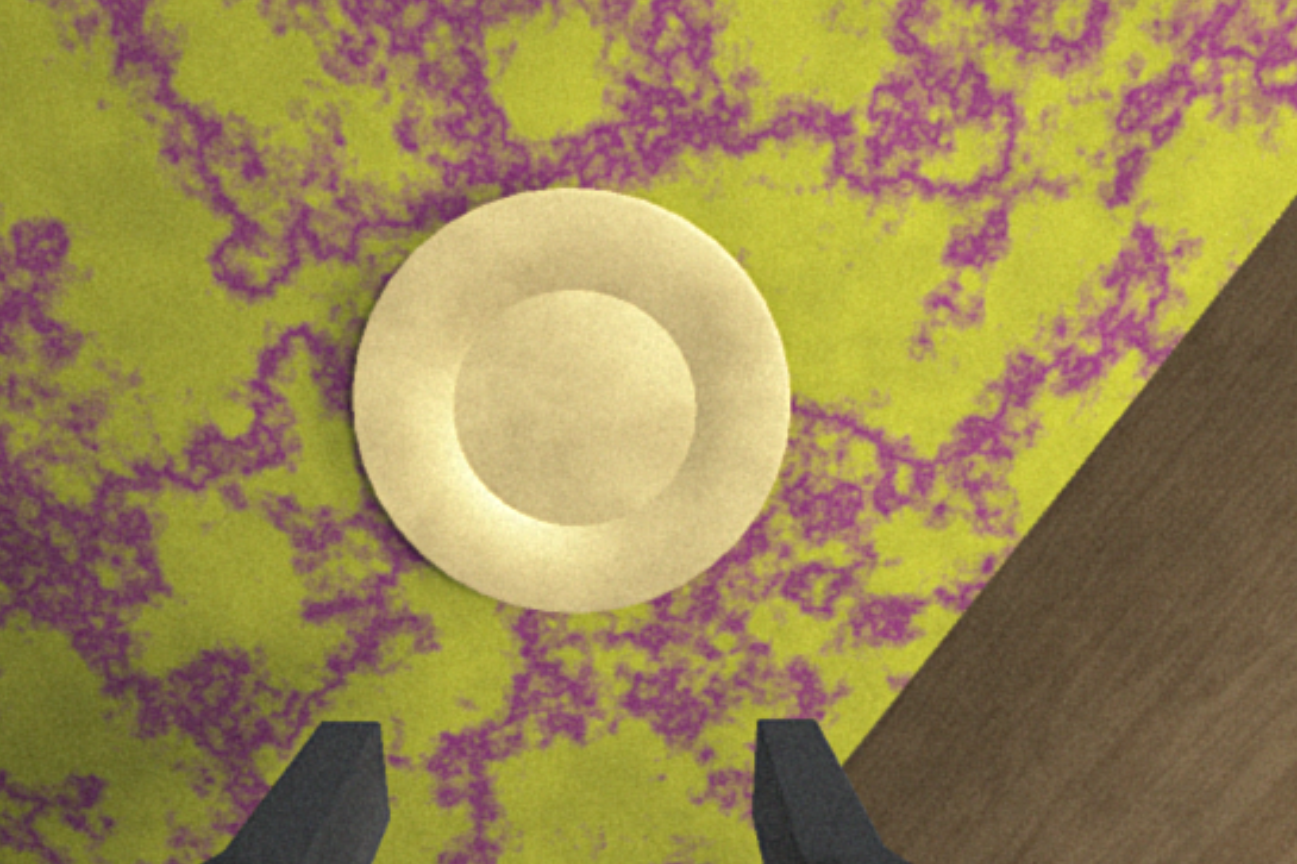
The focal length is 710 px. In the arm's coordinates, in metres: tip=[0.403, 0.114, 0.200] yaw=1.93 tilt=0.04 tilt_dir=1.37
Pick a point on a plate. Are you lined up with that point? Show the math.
Plate: pixel (572, 401)
Where the gripper would land: (585, 396)
Error right in the image ≈ -0.007 m
Error up in the image ≈ -0.003 m
Image right, in the arm's axes = (cos(yaw), sin(yaw)) = (cos(1.93), sin(1.93)) = (-0.352, 0.936)
Image up, in the arm's axes = (-sin(yaw), cos(yaw)) = (-0.936, -0.352)
Move = error right × image right + error up × image up = -0.007 × (-0.352, 0.936) + (-0.003) × (-0.936, -0.352) = (0.005, -0.005) m
Goal = tip + move = (0.403, 0.114) + (0.005, -0.005) = (0.408, 0.109) m
Distance to move = √(0.005² + (-0.005)²) = 0.007 m
Lined up (within 0.02 m)? 0.007 < 0.02, so yes
